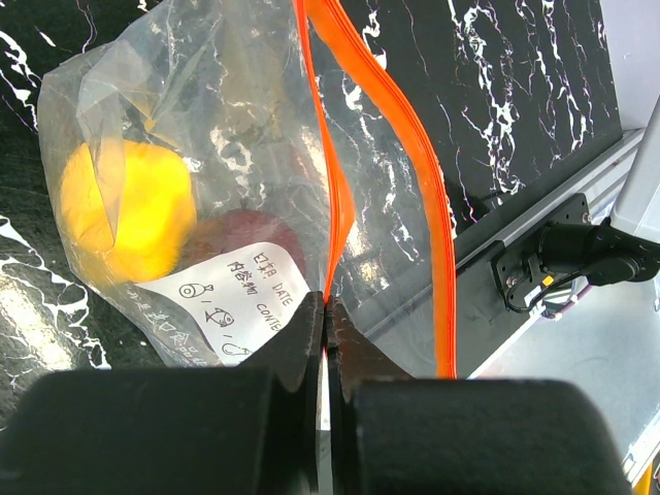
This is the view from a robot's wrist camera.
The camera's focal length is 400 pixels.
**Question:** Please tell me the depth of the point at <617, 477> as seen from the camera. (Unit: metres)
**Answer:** ~0.032 metres

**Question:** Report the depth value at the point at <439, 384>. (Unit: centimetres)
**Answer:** ~3.5 centimetres

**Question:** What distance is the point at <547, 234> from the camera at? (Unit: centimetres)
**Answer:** ~49.9 centimetres

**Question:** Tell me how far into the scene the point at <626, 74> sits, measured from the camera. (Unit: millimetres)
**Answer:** ~609 millimetres

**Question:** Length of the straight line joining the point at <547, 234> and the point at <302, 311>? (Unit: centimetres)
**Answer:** ~46.8 centimetres

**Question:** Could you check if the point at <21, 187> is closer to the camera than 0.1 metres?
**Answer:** no

